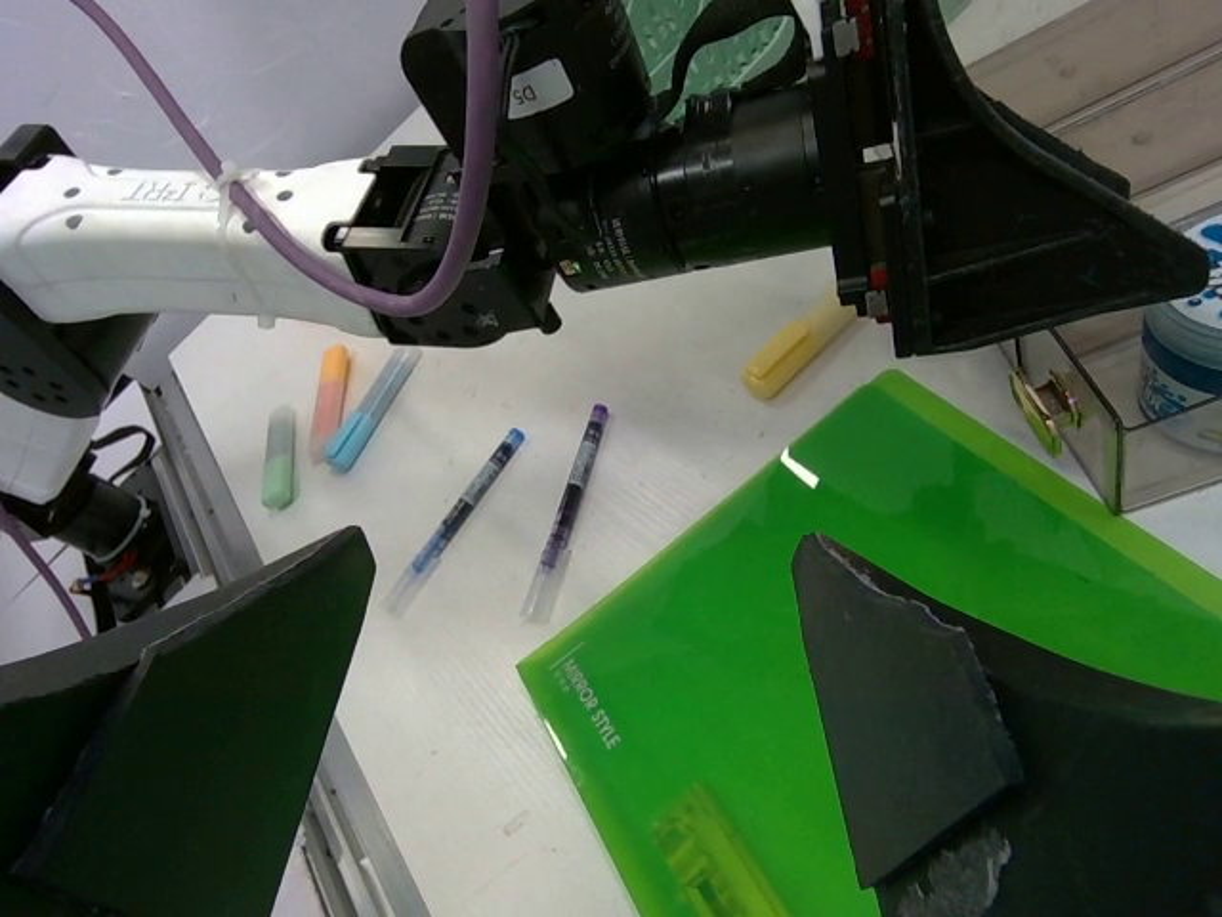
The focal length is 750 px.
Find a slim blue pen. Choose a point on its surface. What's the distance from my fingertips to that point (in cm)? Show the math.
Where the fingertips would meet: pixel (579, 553), depth ≈ 14.9 cm
Slim blue pen: pixel (464, 509), depth ≈ 48.1 cm
Forward = object depth - fingertip depth = 48.1 - 14.9 = 33.2 cm
Right of the fingertips ≈ -8.8 cm
Down from the fingertips ≈ 0.9 cm
Distance = sqrt(forward^2 + right^2 + down^2) = sqrt(33.2^2 + (-8.8)^2 + 0.9^2) = 34.4 cm
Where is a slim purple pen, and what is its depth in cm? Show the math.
Location: (569, 501)
Edge pixels: (532, 622), (607, 409)
Size in pixels = sqrt((607 - 532)^2 + (622 - 409)^2) = 226 px
Physical size ≈ 13.9 cm
Distance = focal length * physical size / size in pixels = 750 * 13.9 / 226 = 46.1 cm
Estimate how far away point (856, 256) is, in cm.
24.0
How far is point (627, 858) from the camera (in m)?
0.313
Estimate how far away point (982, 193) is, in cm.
20.9
